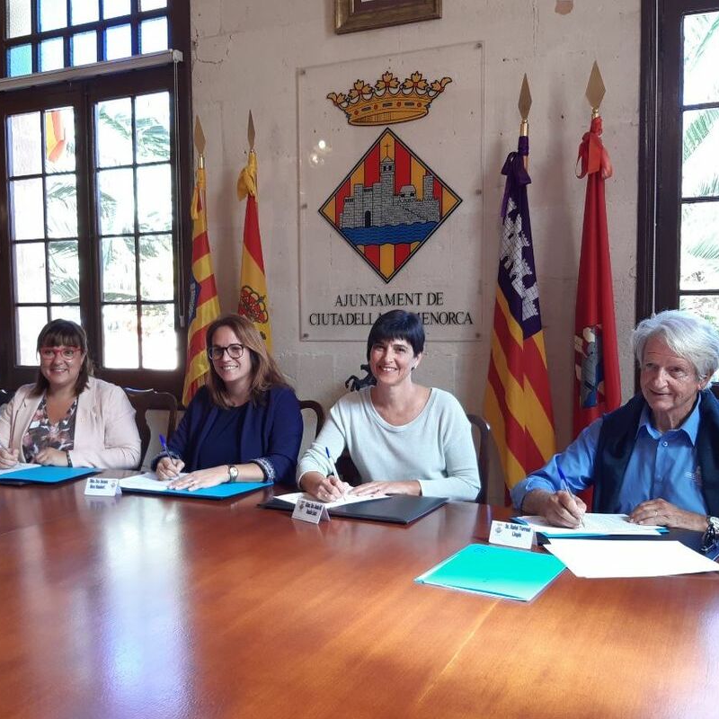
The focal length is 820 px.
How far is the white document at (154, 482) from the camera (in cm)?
219.8
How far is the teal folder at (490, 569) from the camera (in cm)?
141.4
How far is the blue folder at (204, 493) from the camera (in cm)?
210.4
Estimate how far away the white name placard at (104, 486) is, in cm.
210.9
